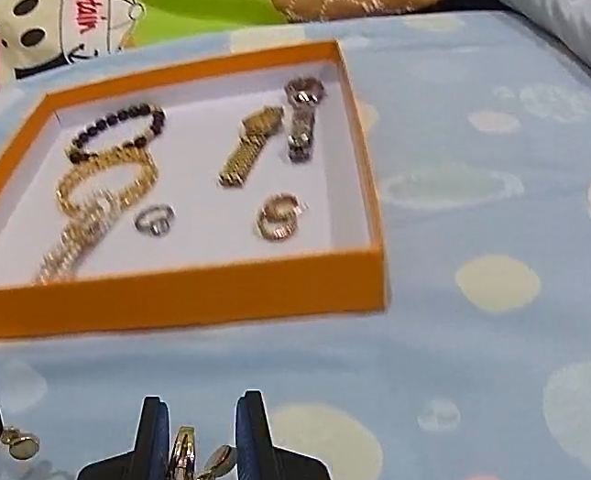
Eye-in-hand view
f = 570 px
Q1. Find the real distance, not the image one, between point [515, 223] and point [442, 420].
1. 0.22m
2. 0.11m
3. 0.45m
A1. 2

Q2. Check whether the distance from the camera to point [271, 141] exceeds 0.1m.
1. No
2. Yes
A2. 2

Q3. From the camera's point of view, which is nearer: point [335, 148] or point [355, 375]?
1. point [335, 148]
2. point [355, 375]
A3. 2

